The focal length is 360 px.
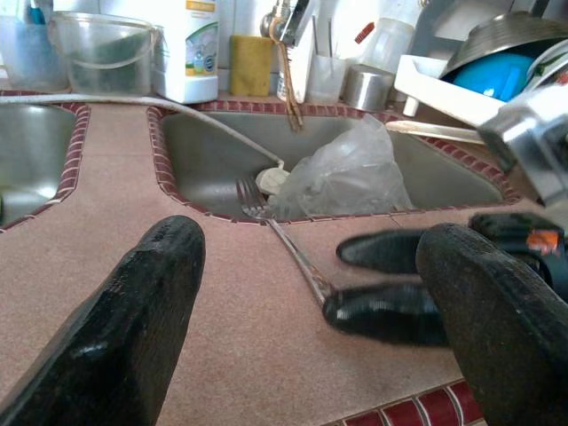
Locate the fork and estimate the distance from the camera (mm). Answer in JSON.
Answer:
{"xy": [282, 242], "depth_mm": 245}

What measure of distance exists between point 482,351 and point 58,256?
21.3 cm

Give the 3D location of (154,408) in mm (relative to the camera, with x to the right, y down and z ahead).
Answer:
(-26, 40, 70)

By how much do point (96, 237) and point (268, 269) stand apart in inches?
4.29

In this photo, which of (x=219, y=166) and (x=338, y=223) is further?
(x=219, y=166)

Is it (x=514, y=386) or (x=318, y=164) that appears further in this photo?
(x=318, y=164)

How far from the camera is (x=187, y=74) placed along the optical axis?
1.549 feet

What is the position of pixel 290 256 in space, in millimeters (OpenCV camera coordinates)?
(3, 31, 233)

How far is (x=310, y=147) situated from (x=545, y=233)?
0.48 meters

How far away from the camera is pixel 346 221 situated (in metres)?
0.28

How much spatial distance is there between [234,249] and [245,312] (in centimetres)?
5.4

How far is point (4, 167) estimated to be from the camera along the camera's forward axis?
454 millimetres

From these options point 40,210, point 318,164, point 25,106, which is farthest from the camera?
point 318,164

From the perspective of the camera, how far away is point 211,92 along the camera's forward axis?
0.52m

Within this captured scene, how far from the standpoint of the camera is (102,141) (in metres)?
0.35

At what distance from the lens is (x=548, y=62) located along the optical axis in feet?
1.64

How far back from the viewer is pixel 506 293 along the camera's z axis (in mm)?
68

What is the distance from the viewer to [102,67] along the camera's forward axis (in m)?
0.41
